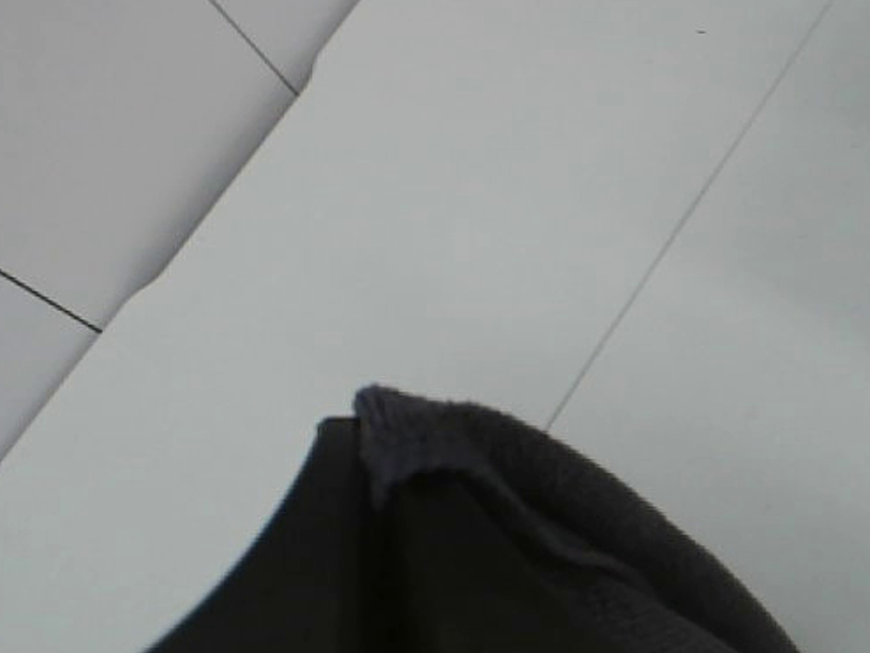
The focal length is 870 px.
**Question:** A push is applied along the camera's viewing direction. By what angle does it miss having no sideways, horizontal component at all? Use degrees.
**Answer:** 40

